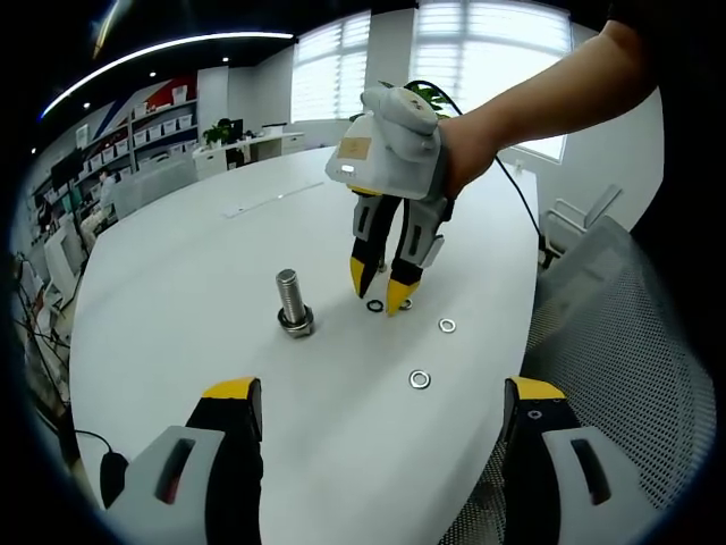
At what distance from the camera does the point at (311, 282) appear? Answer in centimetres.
29.5 centimetres
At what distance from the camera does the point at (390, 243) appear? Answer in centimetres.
38.0 centimetres
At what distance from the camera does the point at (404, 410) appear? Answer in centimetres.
17.4 centimetres
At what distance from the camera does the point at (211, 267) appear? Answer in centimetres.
30.8 centimetres
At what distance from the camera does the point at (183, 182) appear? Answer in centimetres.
75.5 centimetres
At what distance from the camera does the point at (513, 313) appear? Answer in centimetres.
26.8 centimetres
